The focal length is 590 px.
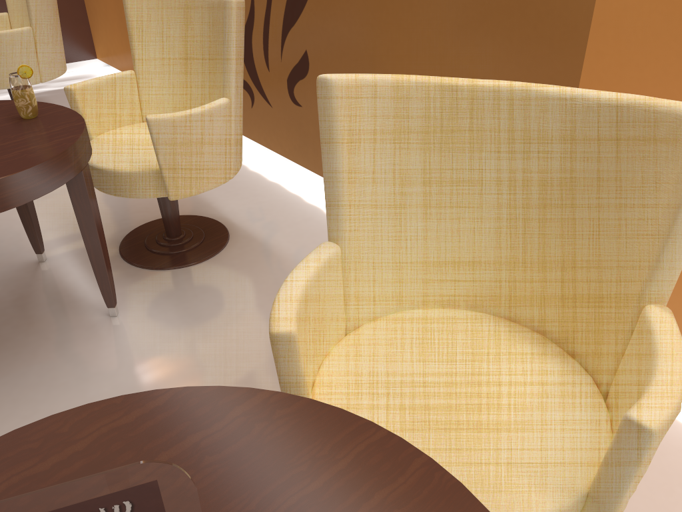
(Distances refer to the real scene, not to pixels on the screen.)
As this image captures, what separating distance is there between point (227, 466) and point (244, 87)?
9.27 ft

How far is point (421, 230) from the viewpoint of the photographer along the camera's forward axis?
1.34m

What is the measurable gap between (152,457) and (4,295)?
185cm

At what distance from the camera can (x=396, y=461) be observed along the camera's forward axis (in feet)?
2.54

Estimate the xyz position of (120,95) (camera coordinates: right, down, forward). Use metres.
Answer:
(-0.94, -0.69, 2.53)

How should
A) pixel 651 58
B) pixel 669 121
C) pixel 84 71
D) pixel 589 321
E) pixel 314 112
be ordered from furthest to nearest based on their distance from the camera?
pixel 84 71 > pixel 314 112 > pixel 651 58 > pixel 589 321 > pixel 669 121

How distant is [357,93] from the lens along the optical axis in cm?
116

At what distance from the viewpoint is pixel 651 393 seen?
881mm

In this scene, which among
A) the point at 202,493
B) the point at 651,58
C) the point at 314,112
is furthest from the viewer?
the point at 314,112

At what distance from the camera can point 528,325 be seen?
4.45ft

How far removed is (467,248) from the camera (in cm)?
135

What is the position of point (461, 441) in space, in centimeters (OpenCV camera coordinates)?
(22, 34, 107)

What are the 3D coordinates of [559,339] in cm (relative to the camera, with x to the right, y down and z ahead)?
(48, 18, 130)

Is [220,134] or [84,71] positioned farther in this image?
[84,71]

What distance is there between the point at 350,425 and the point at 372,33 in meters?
1.88

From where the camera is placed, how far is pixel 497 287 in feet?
4.49

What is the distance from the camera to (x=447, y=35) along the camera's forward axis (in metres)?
2.04

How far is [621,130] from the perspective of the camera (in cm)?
109

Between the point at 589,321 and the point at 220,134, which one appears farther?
the point at 220,134

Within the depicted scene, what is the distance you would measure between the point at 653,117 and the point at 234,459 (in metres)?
0.89

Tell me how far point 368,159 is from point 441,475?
2.23 ft

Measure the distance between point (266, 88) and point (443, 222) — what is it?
2.06 m

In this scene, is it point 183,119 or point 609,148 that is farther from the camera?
point 183,119
